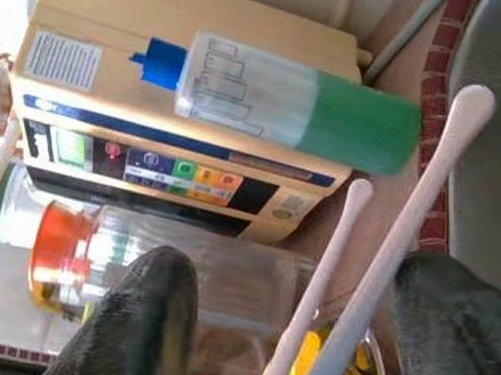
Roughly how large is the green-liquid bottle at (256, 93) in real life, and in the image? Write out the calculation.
Physical size ≈ 19.3 cm
Endpoints: (148, 59), (415, 144)
Apparent size = √((415 − 148)² + (144 − 59)²) = 280 px
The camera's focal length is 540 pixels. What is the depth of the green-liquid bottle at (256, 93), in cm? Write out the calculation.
Distance = focal length × physical size ÷ apparent size = 540 × 19.3 ÷ 280 = 37.2 cm
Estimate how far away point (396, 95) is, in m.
0.423
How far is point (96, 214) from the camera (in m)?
0.450
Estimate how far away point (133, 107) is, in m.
0.389
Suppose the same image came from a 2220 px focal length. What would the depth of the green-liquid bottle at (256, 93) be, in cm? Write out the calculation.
Distance = focal length × physical size ÷ apparent size = 2220 × 19.3 ÷ 280 = 153.0 cm
